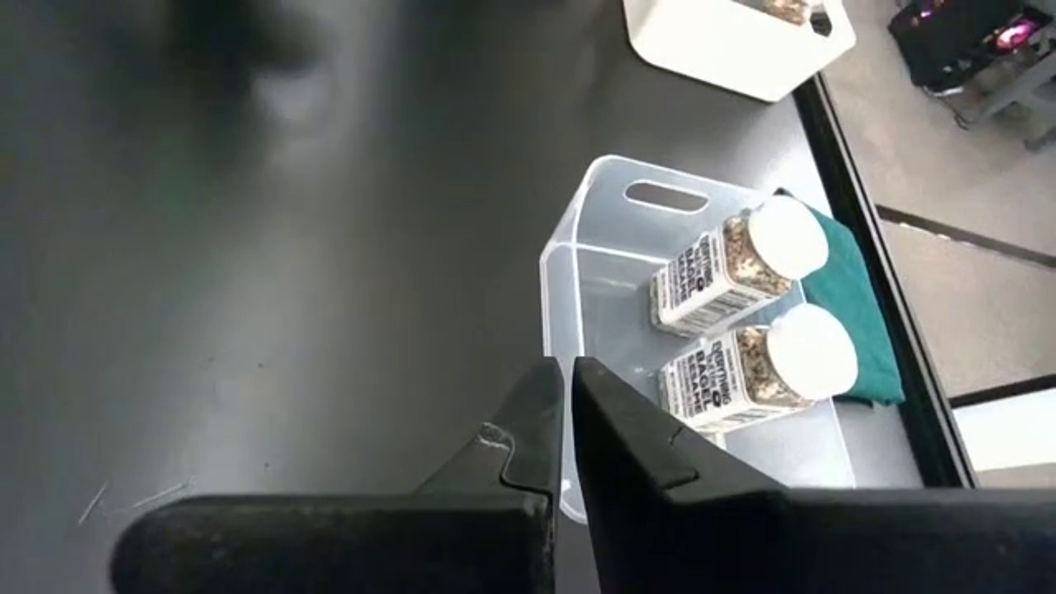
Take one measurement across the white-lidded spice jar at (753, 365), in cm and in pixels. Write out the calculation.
Actual size ≈ 4.9 cm
Edges: (740, 328), (773, 418)
Size in pixels = sqrt((773 - 740)^2 + (418 - 328)^2) = 96 px
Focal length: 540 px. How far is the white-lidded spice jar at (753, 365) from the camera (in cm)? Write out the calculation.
Distance = focal length * actual size / size in pixels = 540 * 4.9 / 96 = 27.6 cm
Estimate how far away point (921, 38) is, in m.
2.670
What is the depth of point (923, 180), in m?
2.416
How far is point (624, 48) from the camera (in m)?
0.485
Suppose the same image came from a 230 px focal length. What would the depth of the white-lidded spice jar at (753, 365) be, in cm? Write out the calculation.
Distance = focal length * actual size / size in pixels = 230 * 4.9 / 96 = 11.7 cm
